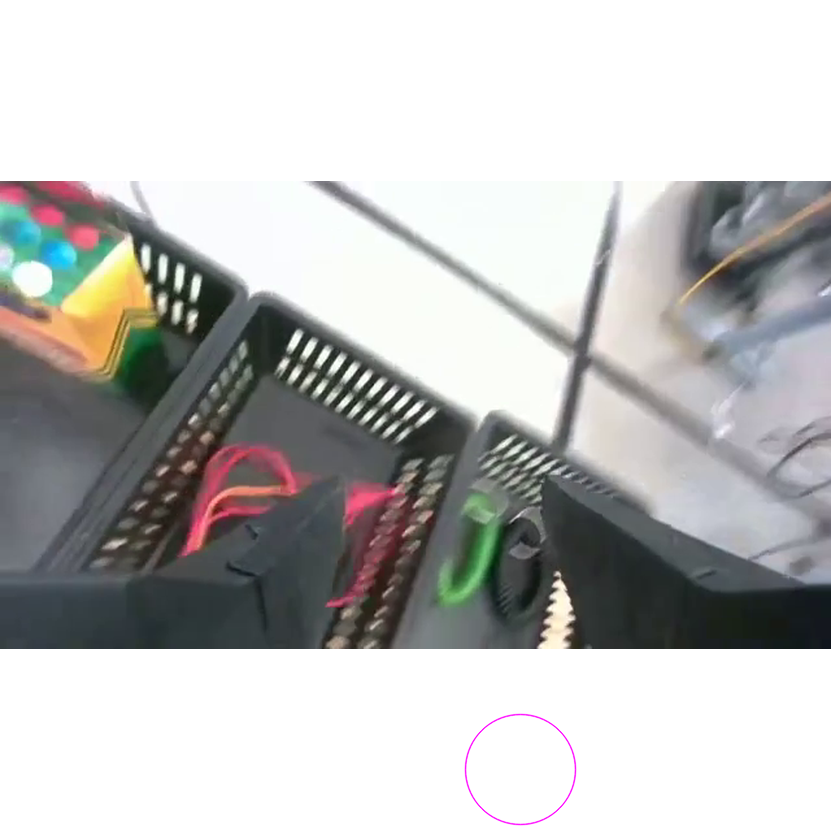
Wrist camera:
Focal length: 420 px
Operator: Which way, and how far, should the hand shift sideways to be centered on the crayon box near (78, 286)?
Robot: 0.092 m to the left
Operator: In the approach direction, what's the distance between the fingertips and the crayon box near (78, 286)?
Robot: 0.010 m
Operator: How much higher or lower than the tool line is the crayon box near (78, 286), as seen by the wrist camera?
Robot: 0.050 m up
